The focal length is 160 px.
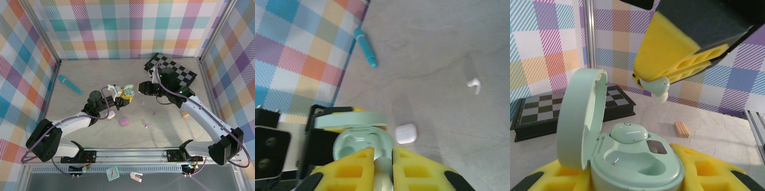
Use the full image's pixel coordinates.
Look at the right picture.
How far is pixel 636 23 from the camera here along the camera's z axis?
26.59 inches

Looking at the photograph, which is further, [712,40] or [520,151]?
[520,151]

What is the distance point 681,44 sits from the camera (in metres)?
0.08

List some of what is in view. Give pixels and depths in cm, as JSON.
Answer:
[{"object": "socket", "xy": [629, 161], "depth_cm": 6.5}]

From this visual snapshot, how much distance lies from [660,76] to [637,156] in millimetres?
52

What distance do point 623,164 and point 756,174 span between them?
43.9 cm

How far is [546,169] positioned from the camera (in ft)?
0.20

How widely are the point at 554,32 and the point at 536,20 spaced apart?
7.4 cm

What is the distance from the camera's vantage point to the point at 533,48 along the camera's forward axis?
539 millimetres

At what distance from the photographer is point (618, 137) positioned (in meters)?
0.08

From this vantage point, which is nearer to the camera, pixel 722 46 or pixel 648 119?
pixel 722 46

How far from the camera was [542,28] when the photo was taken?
1.826 feet

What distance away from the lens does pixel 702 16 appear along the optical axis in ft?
0.28

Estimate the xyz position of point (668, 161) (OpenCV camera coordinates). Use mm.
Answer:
(14, 26, 63)

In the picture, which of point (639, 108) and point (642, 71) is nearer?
point (642, 71)

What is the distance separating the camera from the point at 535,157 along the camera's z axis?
368 mm

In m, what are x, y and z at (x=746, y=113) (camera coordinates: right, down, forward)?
(0.435, 0.067, 0.607)

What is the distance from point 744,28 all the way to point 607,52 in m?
0.75
